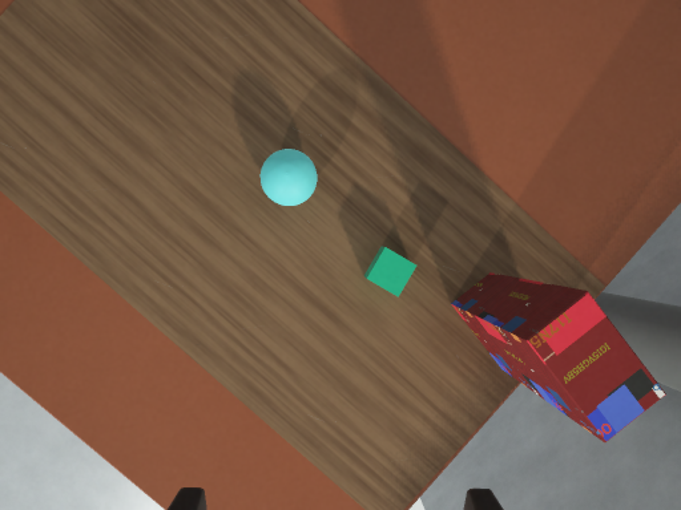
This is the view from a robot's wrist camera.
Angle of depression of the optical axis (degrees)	87 deg
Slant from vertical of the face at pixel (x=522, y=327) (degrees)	0 deg
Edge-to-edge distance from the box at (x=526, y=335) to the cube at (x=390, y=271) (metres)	0.042 metres
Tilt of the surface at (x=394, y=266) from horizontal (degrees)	0 deg
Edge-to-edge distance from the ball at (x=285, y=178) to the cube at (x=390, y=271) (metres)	0.064 metres
